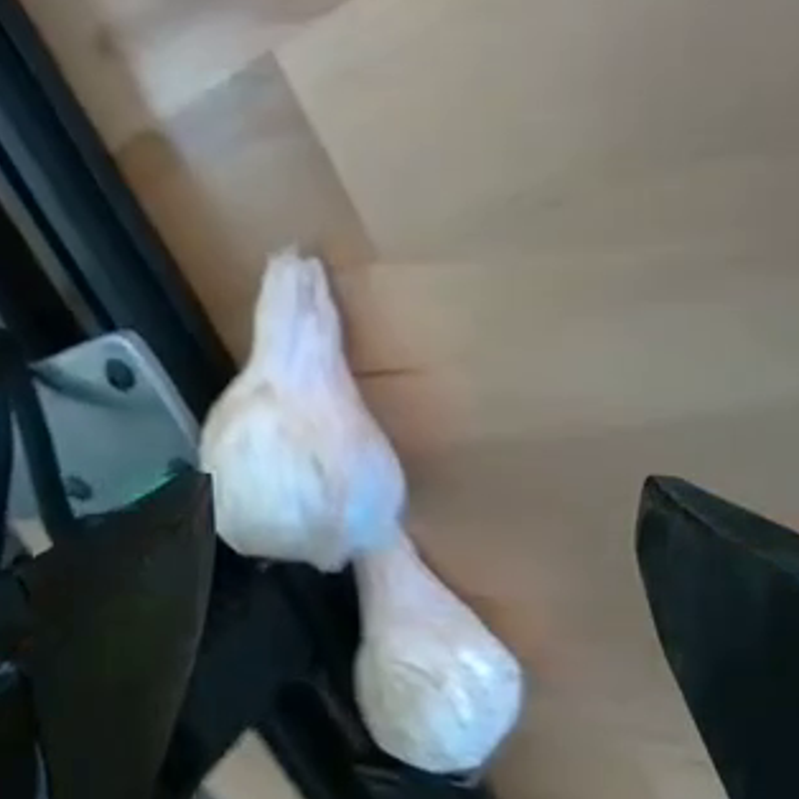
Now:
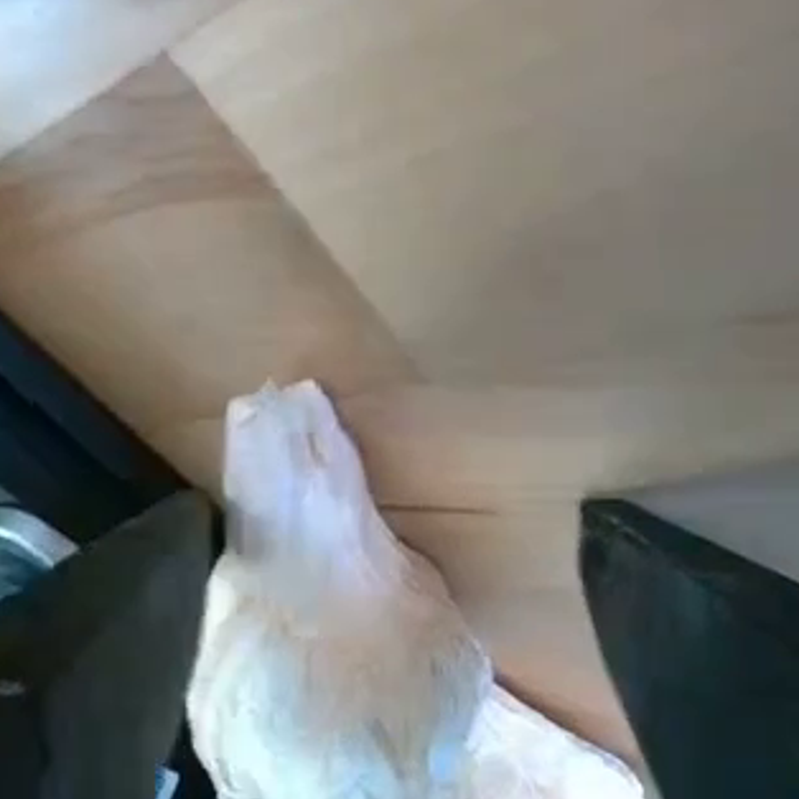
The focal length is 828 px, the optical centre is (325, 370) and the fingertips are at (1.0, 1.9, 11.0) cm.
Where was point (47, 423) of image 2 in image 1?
[154, 286]
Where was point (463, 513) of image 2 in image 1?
[402, 373]
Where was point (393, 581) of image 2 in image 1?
[346, 397]
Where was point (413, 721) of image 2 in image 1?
[340, 468]
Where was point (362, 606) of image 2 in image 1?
[323, 402]
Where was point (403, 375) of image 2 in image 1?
[373, 259]
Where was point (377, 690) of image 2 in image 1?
[322, 445]
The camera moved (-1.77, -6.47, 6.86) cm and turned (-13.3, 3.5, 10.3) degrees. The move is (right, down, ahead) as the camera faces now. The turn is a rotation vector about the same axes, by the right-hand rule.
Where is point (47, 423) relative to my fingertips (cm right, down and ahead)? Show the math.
Same point in image 1: (154, 286)
Lens distortion: small
With the camera's turn undone = (154, 286) rotated by (13.3, -3.5, -10.3) degrees = (60, 121)
Parallax in y = 121 - 423 = -302 px
Pixels from centre = 121 - 370 = -249 px
Depth = (focal length · move down - pixels from centre · move ahead) / parallax = (828 · (-6.47) - (-249) · 6.86) / (-302) = (-5357.16 - (-1708.14)) / (-302) = -3649.02 / (-302) = 12.1 cm
Right of the camera = (x - centre x) · depth / focal length = (47 - 325) · 12.1 / 828 = -4.1 cm
Down from the camera = (y - centre y) · depth / focal length = (423 - 370) · 12.1 / 828 = 0.8 cm
Offset = (right, down, depth) - fingertips = (-4.1, 0.8, 12.1) - (1.0, 1.9, 11.0) = (-5.1, -1.1, 1.1) cm
Between the fingers? no
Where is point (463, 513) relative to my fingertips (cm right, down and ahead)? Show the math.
Same point in image 1: (402, 373)
Lens distortion: small
With the camera's turn undone = (402, 373) rotated by (13.3, -3.5, -10.3) degrees = (334, 169)
Parallax in y = 169 - 513 = -344 px
Pixels from centre = 169 - 370 = -201 px
Depth = (focal length · move down - pixels from centre · move ahead) / parallax = (828 · (-6.47) - (-201) · 6.86) / (-344) = (-5357.16 - (-1378.86)) / (-344) = -3978.3 / (-344) = 11.6 cm
Right of the camera = (x - centre x) · depth / focal length = (463 - 325) · 11.6 / 828 = 1.9 cm
Down from the camera = (y - centre y) · depth / focal length = (513 - 370) · 11.6 / 828 = 2.0 cm
Offset = (right, down, depth) - fingertips = (1.9, 2.0, 11.6) - (1.0, 1.9, 11.0) = (0.9, 0.1, 0.6) cm
Between the fingers? maybe
